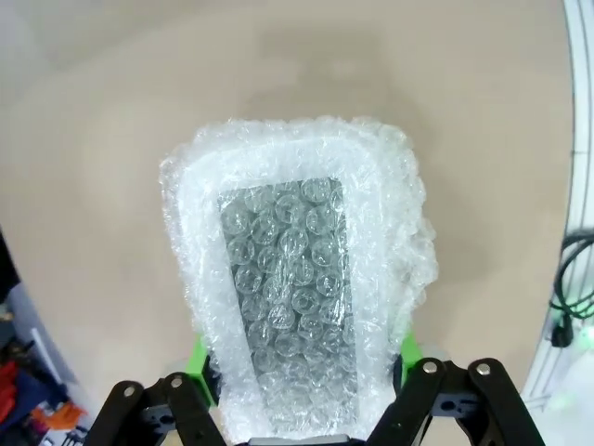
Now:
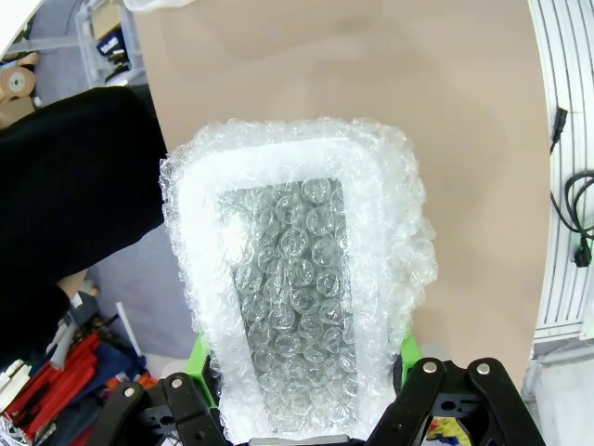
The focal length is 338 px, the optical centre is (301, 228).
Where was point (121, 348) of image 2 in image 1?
[39, 376]
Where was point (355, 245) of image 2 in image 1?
moved
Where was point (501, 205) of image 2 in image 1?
[476, 312]
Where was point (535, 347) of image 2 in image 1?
hidden
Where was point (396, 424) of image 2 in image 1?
on the gripper
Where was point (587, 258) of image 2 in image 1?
[567, 338]
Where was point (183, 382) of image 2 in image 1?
on the gripper
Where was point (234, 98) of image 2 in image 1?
[52, 130]
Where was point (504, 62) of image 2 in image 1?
[512, 74]
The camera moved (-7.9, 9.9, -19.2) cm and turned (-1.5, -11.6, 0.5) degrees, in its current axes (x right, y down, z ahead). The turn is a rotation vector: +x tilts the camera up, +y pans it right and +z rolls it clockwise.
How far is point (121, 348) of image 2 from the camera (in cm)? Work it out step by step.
In image 1: (39, 376)
Lens distortion: too large to triangulate
Depth by eye ≈ 265.9 cm
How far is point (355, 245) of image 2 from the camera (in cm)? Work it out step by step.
In image 1: it moved, so can't triangulate
Depth by eye ≈ 10.3 cm
